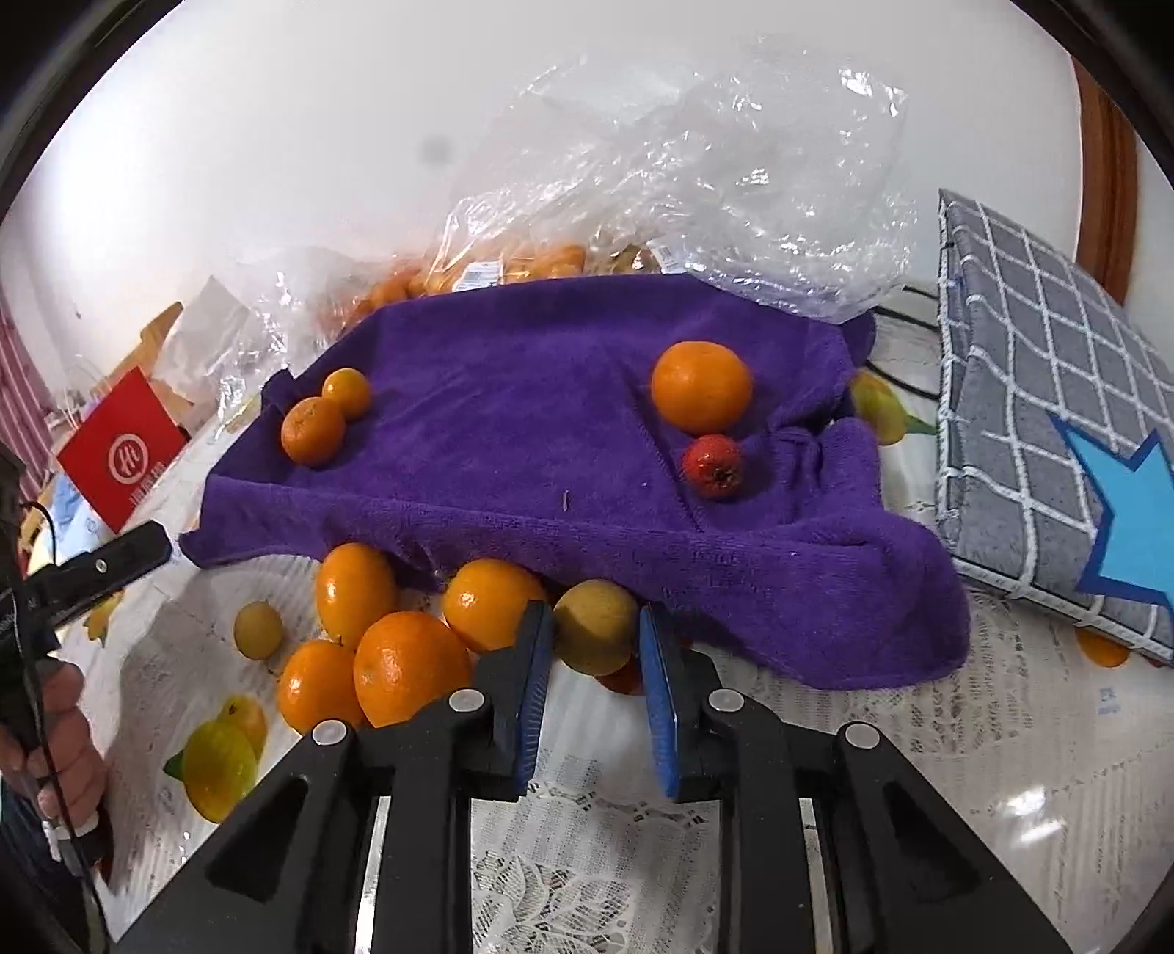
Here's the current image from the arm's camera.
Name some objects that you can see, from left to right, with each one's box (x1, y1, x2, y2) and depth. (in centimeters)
1. clear plastic bag: [155, 248, 394, 423]; 34.3 cm
2. purple towel: [182, 276, 968, 688]; 22.5 cm
3. orange fruit: [277, 639, 363, 735]; 11.4 cm
4. orange fruit: [280, 397, 346, 467]; 22.1 cm
5. orange fruit: [316, 542, 398, 652]; 14.3 cm
6. orange fruit: [321, 368, 372, 422]; 24.5 cm
7. orange fruit: [353, 611, 473, 727]; 11.2 cm
8. orange fruit: [368, 275, 408, 308]; 40.0 cm
9. orange fruit: [405, 268, 427, 299]; 41.1 cm
10. clear plastic bag: [423, 37, 914, 323]; 22.8 cm
11. orange fruit: [442, 558, 546, 653]; 12.8 cm
12. orange fruit: [651, 341, 753, 437]; 17.5 cm

